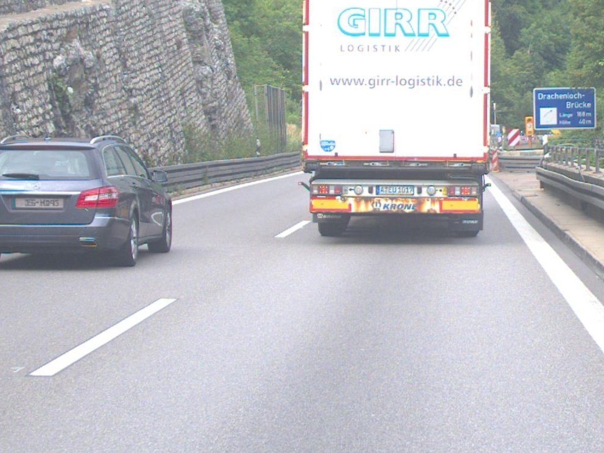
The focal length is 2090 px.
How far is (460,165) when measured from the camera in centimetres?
2745

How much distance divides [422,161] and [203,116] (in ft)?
121

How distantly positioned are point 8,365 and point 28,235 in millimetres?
8212

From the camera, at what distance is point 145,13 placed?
178ft

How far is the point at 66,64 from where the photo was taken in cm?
4161

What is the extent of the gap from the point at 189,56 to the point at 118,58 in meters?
15.8

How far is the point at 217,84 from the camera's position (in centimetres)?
7084

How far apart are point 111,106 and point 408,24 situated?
1931 cm

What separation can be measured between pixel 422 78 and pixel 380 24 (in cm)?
90

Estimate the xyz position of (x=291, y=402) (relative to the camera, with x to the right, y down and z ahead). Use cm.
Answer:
(-6, 99, 1180)

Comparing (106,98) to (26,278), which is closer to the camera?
(26,278)

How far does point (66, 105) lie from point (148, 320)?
24.5 metres

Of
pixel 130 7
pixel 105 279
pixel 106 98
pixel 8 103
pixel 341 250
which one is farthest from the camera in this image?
pixel 130 7

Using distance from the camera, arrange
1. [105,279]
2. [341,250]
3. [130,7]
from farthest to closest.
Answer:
[130,7] > [341,250] > [105,279]

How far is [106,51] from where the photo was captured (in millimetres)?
45402

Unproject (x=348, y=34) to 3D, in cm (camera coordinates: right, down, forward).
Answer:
(61, -251, 2737)

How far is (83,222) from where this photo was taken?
21.9 metres

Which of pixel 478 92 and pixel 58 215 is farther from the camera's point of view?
pixel 478 92

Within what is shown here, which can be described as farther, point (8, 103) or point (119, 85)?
point (119, 85)

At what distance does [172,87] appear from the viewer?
5604 centimetres

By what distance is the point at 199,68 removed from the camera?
216ft

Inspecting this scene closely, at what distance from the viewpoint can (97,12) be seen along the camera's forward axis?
46.8 metres

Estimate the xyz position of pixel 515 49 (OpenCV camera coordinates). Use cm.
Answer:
(280, -231, 2726)
